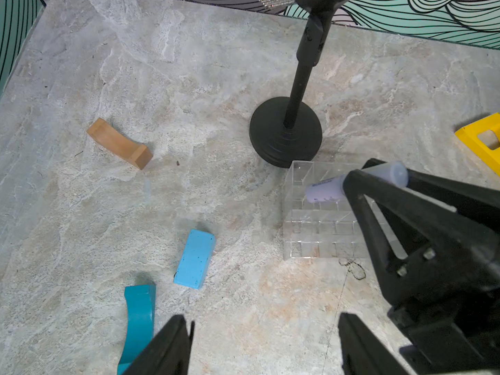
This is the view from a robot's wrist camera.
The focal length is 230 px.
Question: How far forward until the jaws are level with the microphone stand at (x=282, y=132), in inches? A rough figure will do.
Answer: approx. 11 inches

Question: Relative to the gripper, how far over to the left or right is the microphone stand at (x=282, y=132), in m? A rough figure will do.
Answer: right 0.03 metres

